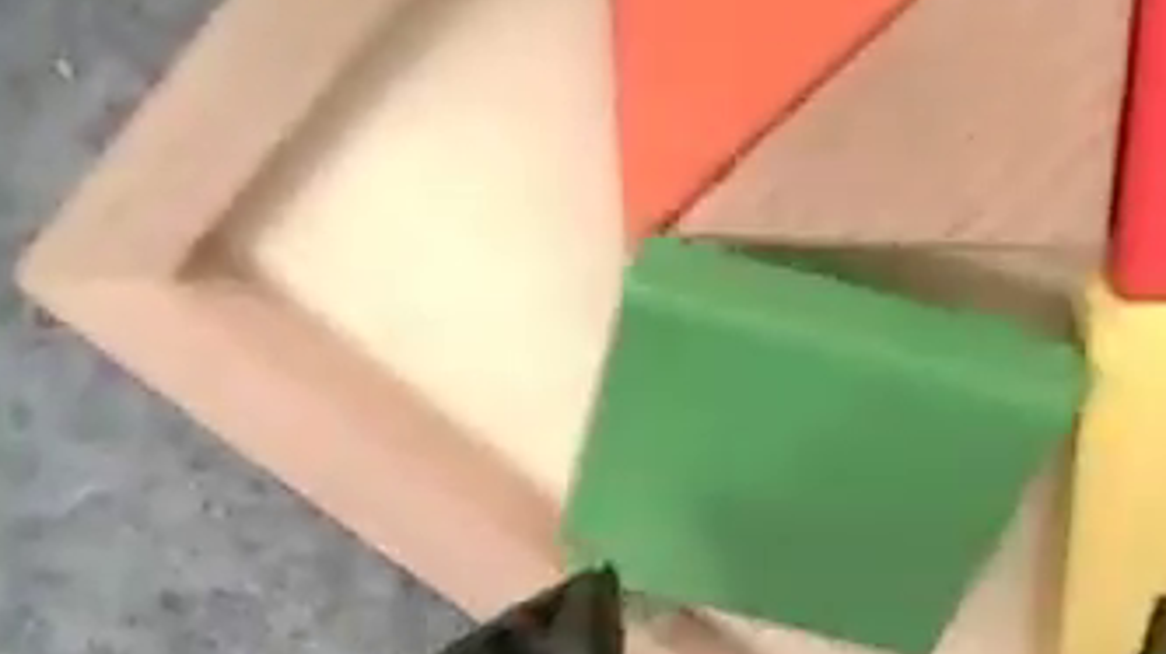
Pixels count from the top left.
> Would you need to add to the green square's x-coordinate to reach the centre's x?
No
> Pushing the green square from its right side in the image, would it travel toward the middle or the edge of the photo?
The middle
